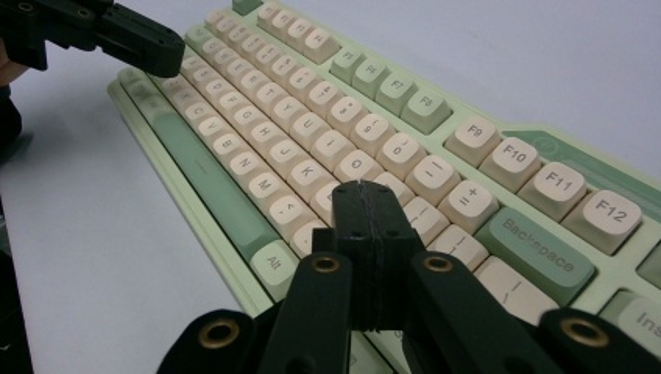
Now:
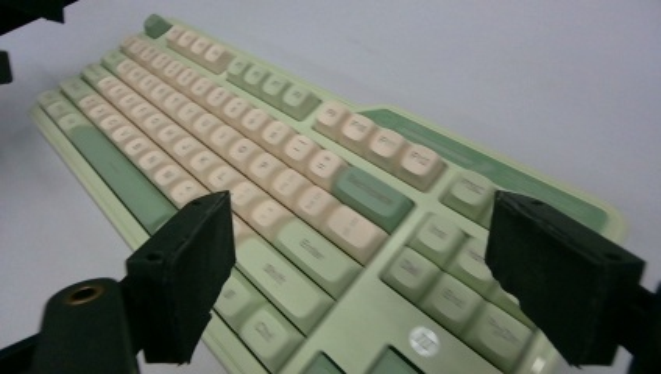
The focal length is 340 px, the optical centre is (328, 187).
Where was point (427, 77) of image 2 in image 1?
[571, 87]
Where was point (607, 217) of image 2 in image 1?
out of view
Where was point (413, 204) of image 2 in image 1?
[597, 272]
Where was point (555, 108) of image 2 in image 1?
out of view
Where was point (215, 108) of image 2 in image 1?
[320, 107]
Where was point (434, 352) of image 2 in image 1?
out of view
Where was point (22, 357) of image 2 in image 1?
on the gripper
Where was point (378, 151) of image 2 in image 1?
[545, 192]
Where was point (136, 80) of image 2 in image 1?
[224, 63]
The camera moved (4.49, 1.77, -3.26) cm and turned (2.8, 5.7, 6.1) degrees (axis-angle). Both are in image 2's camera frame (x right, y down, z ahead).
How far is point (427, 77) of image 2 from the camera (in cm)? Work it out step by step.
In image 1: (571, 87)
Lens distortion: small
Without the rotation = (571, 87) rotated by (-2.8, -5.7, -6.1) degrees = (510, 89)
Shift in x = 510 - 427 = 83 px
Pixels from centre = 510 - 328 = 182 px
Depth = (focal length × move right - pixels from centre × move ahead) / shift = (340 × 4.49 - 182 × (-3.26)) / 83 = (1526.6 - (-593.32)) / 83 = 2119.92 / 83 = 25.5 cm
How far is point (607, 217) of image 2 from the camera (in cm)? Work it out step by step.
In image 1: out of view, so can't triangulate
Depth by eye ≈ 13.9 cm
